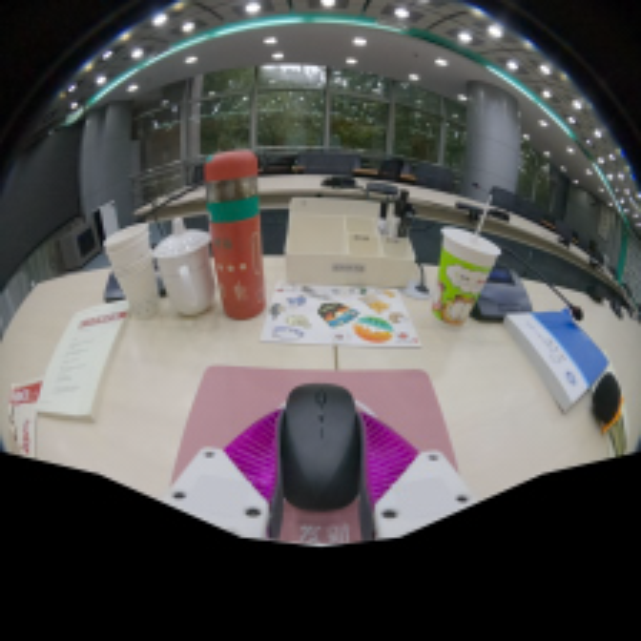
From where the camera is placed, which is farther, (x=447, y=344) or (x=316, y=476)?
(x=447, y=344)

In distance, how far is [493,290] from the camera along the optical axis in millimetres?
373

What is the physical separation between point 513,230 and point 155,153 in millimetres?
5606

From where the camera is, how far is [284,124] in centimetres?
352.6

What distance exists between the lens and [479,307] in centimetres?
36.2

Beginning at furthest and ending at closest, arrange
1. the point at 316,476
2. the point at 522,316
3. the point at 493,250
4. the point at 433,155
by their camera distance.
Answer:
the point at 433,155, the point at 522,316, the point at 493,250, the point at 316,476

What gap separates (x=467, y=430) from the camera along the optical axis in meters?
0.212

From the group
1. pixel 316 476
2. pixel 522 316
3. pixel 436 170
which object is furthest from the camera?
pixel 436 170

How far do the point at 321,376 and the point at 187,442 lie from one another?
0.160 metres

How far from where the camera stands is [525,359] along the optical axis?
29.3 centimetres

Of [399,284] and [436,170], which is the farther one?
[436,170]

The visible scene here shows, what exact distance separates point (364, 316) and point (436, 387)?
148 millimetres

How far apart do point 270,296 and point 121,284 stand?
0.250 metres

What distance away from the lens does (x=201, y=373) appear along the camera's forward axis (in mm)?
264

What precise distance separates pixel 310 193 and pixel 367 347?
48.58 inches

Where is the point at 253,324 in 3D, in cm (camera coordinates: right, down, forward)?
(-9.4, 0.7, 33.9)

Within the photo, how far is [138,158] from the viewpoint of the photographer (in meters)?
3.057

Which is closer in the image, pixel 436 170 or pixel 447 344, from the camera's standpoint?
pixel 447 344

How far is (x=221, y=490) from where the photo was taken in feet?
0.230

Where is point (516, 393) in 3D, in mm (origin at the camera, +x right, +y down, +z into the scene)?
(261, 98, 244)

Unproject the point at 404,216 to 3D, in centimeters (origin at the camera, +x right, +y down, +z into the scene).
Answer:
(14.8, -18.3, 39.9)

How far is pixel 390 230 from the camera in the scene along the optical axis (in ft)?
1.400

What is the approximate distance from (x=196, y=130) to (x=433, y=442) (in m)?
5.365
